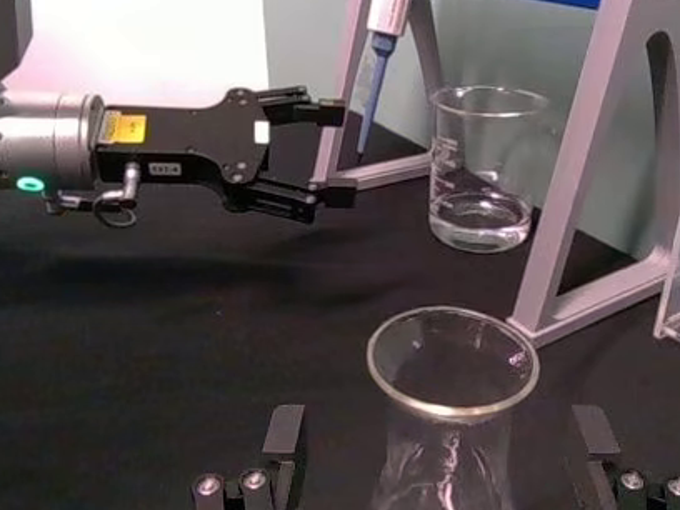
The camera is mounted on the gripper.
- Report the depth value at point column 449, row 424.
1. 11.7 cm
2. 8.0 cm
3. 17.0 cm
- 3. 17.0 cm
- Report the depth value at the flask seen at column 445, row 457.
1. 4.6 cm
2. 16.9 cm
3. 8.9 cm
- 2. 16.9 cm
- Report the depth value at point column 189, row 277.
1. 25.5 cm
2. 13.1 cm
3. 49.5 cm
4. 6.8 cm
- 3. 49.5 cm
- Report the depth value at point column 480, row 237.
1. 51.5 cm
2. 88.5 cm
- 1. 51.5 cm
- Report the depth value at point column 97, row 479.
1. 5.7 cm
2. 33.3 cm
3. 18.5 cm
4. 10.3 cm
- 2. 33.3 cm
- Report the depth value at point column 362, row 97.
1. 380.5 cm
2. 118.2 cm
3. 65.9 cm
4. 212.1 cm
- 3. 65.9 cm
